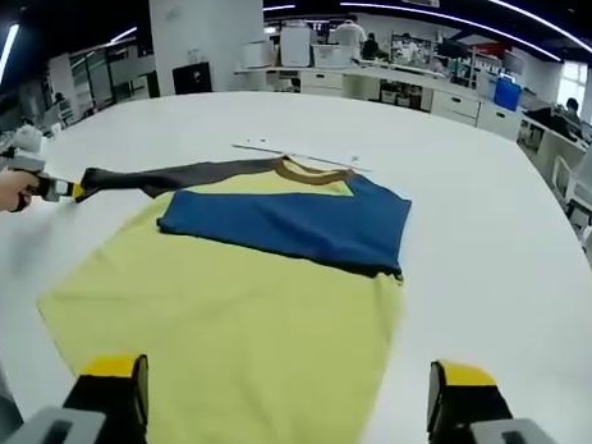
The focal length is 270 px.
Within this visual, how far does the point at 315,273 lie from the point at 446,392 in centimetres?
19.5

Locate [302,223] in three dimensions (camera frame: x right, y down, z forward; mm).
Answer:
(7, 2, 312)

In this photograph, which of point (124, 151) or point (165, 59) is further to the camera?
point (165, 59)

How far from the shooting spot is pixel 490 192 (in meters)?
0.40

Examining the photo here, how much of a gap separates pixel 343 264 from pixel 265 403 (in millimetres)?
153

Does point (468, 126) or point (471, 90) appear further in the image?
point (471, 90)

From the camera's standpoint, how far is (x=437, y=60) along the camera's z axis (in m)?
4.33

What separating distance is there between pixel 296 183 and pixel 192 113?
2.241 ft

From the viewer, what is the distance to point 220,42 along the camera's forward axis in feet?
7.86

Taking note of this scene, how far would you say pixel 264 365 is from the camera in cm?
18.4

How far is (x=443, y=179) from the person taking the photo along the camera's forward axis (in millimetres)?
431

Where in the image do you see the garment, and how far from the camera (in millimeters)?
(244, 317), 220 millimeters

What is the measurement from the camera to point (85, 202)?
0.39 metres

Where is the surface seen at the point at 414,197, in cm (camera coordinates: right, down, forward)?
(18.0, -3.8, 38.0)

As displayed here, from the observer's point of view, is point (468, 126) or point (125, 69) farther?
point (125, 69)

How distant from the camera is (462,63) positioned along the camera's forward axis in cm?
395.6

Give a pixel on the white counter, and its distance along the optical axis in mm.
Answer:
(500, 241), 296 mm

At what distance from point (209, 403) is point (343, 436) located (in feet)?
0.32

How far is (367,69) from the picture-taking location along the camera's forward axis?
230.4 centimetres
